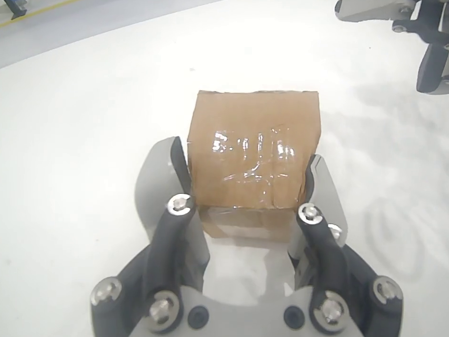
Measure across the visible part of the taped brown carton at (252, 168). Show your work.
Actual size ≈ 9.6 cm
Edge pixels: (252, 237), (254, 93)
Size in the image = √((254 - 252)² + (237 - 93)²) = 144 px
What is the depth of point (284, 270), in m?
0.172
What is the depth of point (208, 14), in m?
0.402
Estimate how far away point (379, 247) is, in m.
0.177
